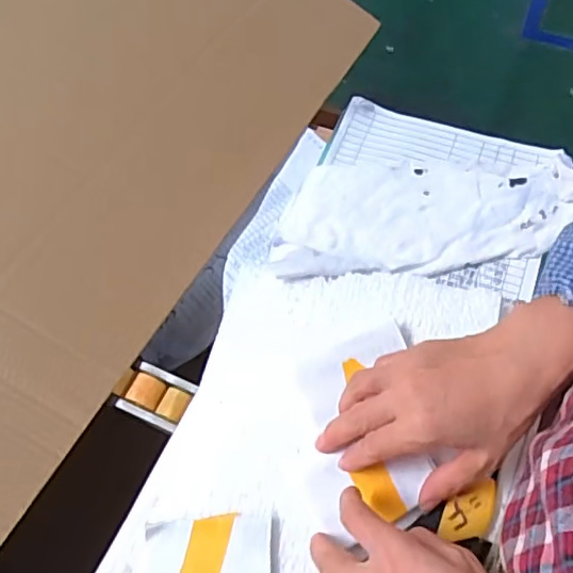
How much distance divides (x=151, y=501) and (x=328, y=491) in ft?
0.412

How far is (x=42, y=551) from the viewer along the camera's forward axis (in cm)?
98.4

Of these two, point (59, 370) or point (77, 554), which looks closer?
point (59, 370)

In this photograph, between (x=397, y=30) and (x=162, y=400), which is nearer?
(x=162, y=400)

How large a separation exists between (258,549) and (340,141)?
355 mm

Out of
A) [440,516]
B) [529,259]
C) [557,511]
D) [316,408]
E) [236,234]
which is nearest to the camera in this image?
[557,511]

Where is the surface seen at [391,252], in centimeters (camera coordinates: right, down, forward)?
(9.0, -2.9, 50.9)

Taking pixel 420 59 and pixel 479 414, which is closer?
pixel 479 414

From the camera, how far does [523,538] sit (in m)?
0.278

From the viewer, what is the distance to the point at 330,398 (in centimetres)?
44.0

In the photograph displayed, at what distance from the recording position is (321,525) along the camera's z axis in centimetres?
41.5

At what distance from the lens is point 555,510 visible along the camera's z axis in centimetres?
24.0

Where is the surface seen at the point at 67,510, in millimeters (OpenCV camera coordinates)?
(-334, 344, 1011)

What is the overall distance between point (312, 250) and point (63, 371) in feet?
0.737

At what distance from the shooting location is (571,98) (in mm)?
1677

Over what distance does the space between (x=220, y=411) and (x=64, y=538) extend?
2.251 feet

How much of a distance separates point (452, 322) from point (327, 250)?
0.405 ft

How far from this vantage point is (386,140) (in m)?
0.571

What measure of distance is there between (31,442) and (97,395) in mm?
57

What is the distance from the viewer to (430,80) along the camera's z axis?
176.9cm

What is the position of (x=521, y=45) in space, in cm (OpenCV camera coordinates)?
(69.9, -71.8, 172.4)

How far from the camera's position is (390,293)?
465 millimetres

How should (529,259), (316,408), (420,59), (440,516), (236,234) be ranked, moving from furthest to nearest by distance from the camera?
1. (420,59)
2. (236,234)
3. (529,259)
4. (316,408)
5. (440,516)
